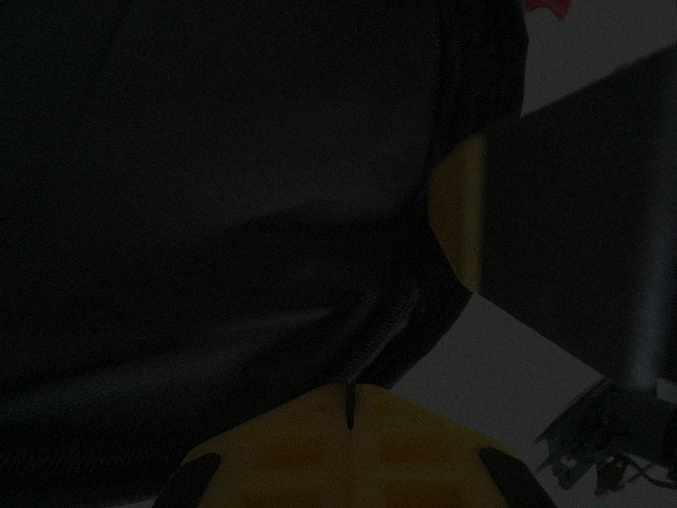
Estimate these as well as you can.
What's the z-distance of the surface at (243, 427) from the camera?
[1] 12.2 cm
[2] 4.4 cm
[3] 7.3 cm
3
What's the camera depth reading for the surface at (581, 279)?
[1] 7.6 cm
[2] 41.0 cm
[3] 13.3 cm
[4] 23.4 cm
1
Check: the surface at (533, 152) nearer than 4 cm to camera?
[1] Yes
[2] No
2
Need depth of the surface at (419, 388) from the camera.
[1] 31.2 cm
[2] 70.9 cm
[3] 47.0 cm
1
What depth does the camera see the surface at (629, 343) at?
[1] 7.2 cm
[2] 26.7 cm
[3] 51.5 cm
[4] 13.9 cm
1
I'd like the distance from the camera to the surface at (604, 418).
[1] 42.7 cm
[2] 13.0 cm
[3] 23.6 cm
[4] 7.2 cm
1
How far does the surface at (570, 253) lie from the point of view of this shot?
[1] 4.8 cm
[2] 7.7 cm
2
